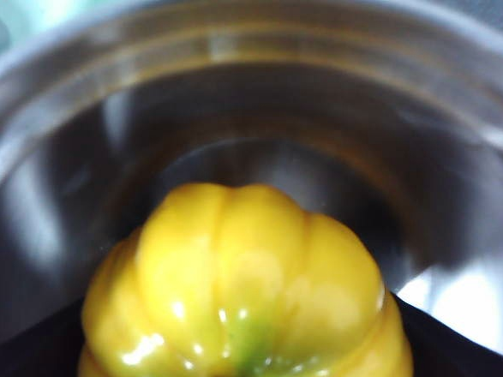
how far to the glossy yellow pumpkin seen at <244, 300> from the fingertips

Approximately 5.4 cm.

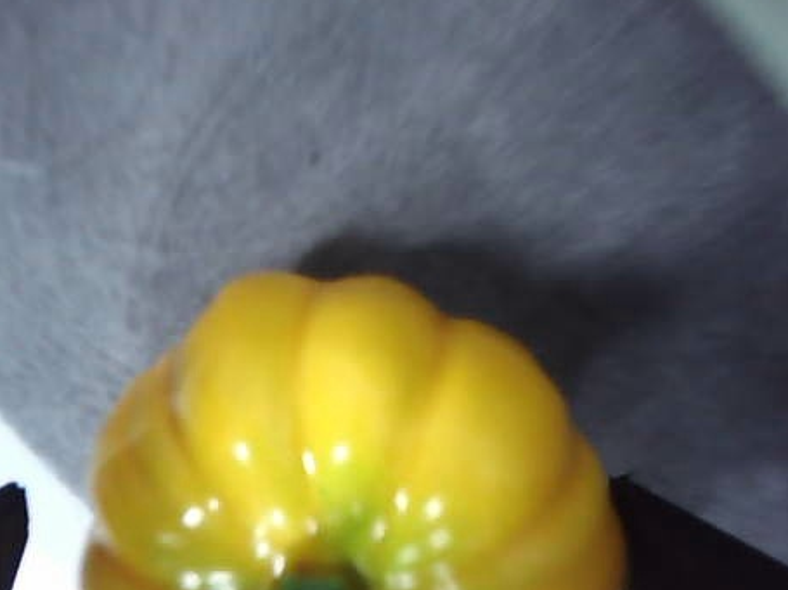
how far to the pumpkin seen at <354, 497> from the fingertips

Approximately 3.0 cm.

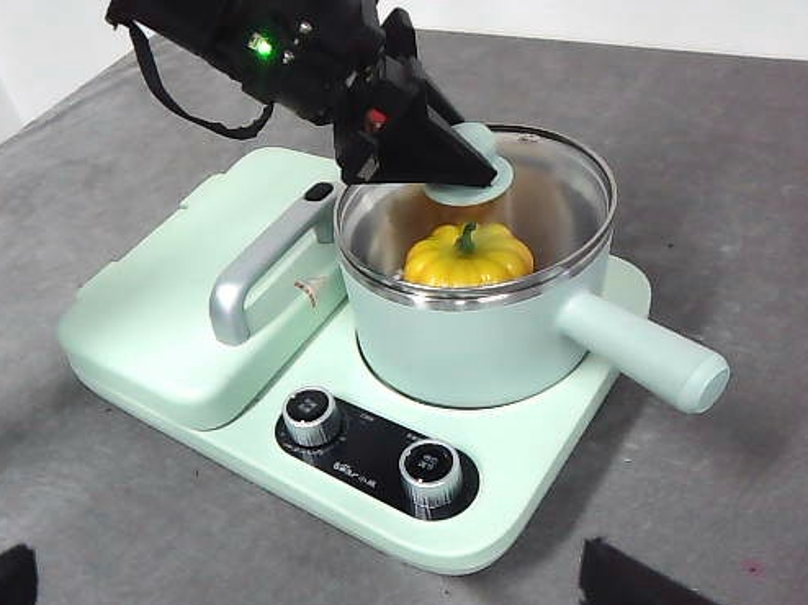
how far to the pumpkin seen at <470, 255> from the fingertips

Approximately 36.3 cm.

